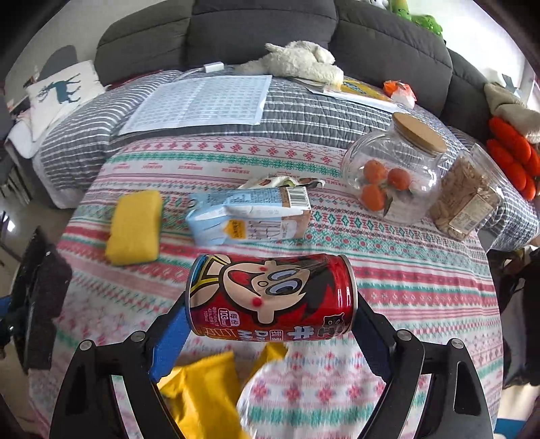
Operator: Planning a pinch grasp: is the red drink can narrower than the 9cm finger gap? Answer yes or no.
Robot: Yes
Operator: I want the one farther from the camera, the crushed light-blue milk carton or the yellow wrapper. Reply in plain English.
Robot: It's the crushed light-blue milk carton.
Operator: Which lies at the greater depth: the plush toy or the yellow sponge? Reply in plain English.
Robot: I'd go with the plush toy.
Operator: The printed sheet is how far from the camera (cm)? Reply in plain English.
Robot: Roughly 31.8cm from the viewpoint.
